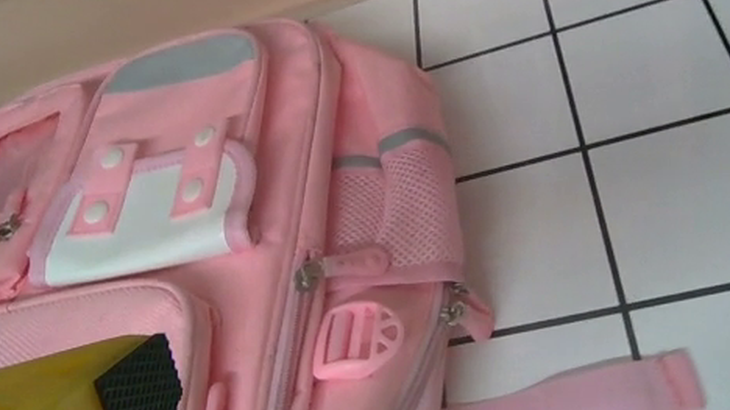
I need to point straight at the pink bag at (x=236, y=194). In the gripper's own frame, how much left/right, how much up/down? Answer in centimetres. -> left by 11.1, down by 8.6
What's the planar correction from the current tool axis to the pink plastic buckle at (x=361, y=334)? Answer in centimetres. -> left by 4.4, down by 12.3
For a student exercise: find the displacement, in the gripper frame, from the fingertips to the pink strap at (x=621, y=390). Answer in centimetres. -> right by 7.5, down by 16.3, forward by 13.8
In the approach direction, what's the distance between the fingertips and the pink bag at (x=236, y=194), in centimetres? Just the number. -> 18.9
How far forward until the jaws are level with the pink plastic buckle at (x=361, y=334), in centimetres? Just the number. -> 13.3
